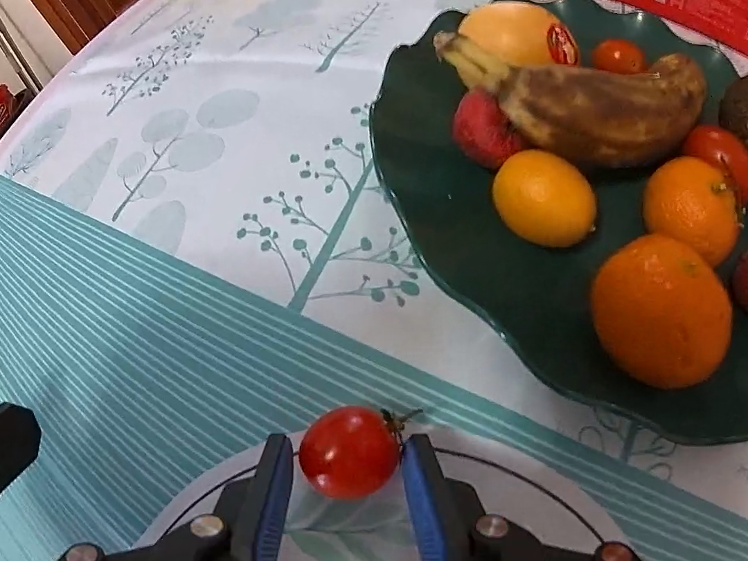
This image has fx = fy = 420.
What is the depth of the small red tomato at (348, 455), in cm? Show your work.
Actual span ≈ 2.8 cm
Edge pixels: (340, 499), (359, 405)
Span in pixels = √((359 − 340)² + (499 − 405)²) = 96 px
Depth = focal length × actual span / span in pixels = 420 × 2.8 / 96 = 12.2 cm
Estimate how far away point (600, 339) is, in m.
0.105
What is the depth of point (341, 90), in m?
0.196
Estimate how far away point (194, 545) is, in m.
0.071
